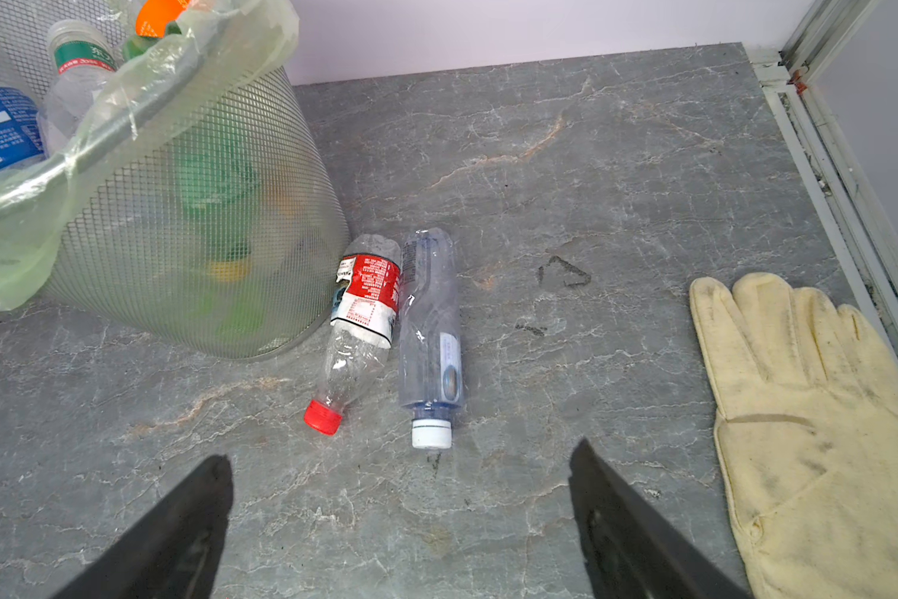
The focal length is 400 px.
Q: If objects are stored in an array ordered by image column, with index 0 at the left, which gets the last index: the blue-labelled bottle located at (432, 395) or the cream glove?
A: The cream glove
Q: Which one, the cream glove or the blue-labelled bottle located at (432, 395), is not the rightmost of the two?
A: The blue-labelled bottle
